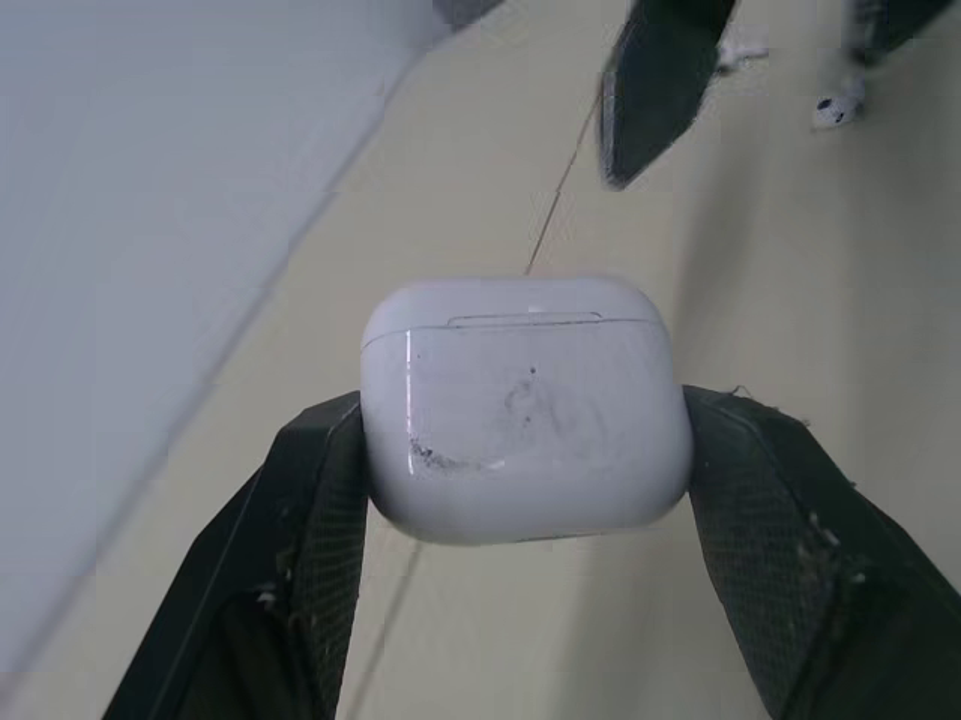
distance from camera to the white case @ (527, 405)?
3.3 inches.
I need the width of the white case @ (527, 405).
1.9 inches.
